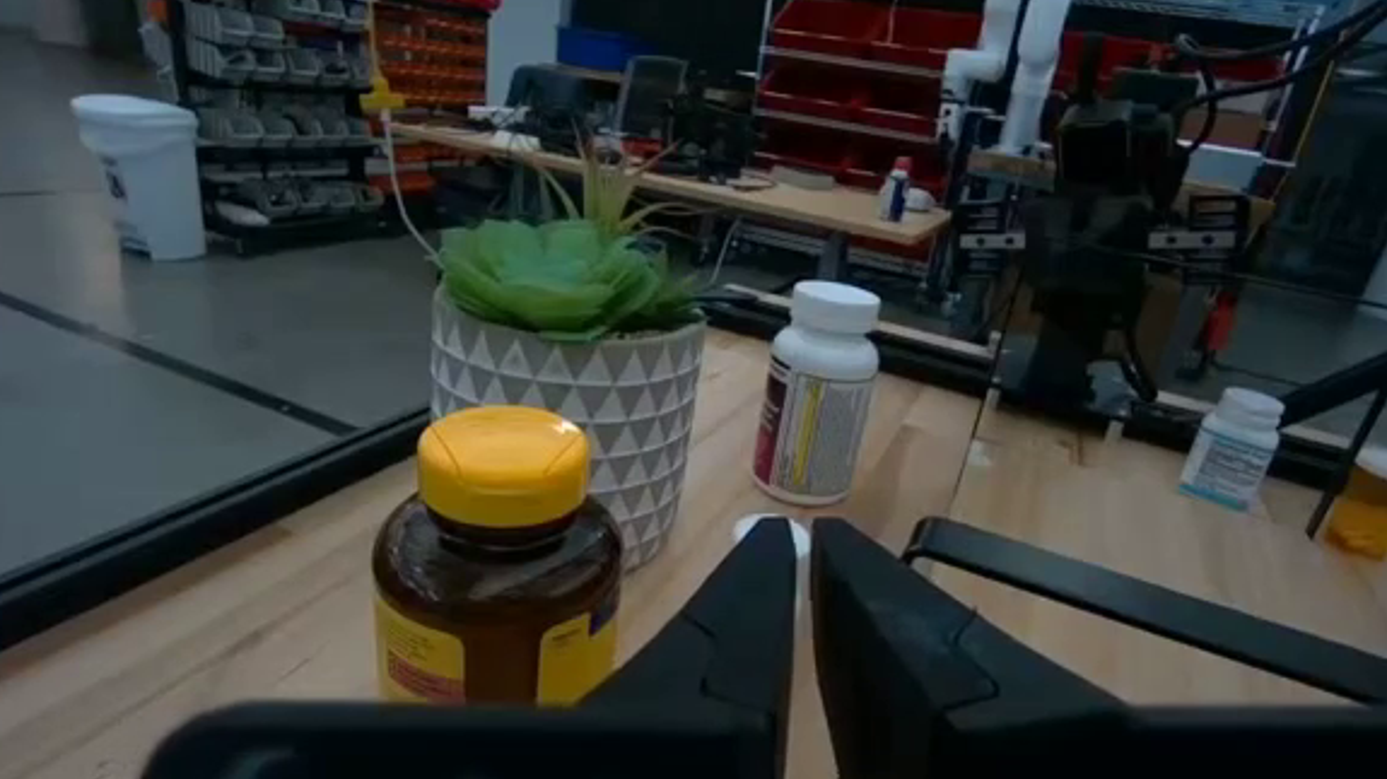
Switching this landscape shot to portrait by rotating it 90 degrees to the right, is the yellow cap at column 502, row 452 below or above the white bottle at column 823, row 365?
above
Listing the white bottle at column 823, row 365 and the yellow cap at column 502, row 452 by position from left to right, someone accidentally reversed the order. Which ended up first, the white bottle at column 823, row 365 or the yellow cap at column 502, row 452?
the white bottle
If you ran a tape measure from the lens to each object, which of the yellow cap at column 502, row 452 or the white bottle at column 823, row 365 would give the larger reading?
the white bottle
